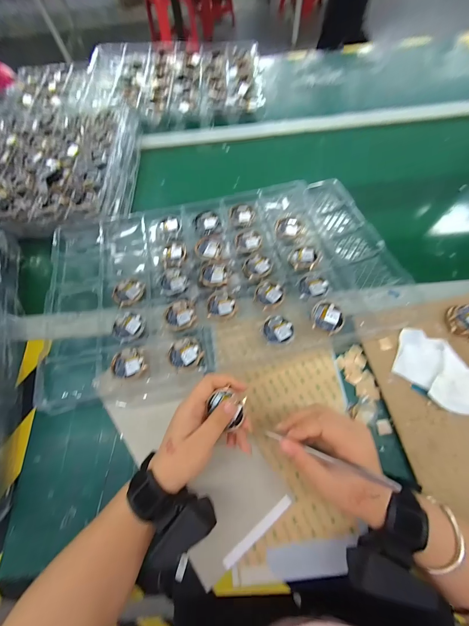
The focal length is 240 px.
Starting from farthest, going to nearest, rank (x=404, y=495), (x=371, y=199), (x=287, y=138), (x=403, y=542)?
(x=371, y=199) > (x=287, y=138) > (x=404, y=495) > (x=403, y=542)

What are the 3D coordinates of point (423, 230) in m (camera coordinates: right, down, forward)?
(0.571, -0.249, 0.735)

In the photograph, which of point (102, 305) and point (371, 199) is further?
point (371, 199)

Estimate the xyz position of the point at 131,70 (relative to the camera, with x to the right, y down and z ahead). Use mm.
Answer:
(-267, -627, 630)

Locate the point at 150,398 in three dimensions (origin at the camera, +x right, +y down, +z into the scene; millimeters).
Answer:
(-115, 117, 333)

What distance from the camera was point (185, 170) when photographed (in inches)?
21.41

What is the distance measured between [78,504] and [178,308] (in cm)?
27.2

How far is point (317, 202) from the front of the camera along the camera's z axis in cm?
44.7

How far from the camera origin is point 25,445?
330 millimetres

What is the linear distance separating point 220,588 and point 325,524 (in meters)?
0.130

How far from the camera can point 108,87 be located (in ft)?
2.000

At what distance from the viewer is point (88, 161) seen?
0.467m

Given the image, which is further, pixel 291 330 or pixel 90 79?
pixel 90 79

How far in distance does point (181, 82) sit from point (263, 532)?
0.903 m

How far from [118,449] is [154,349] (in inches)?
5.32

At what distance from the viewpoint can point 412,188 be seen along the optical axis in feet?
2.287

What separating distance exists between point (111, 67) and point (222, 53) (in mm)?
300

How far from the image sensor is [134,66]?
637mm

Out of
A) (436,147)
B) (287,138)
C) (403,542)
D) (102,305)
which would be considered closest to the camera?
(403,542)

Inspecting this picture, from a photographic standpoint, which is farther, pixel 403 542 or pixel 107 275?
pixel 107 275

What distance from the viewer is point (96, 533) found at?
9.62 inches

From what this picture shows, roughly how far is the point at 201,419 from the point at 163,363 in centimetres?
10.9

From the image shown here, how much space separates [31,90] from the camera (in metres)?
0.671
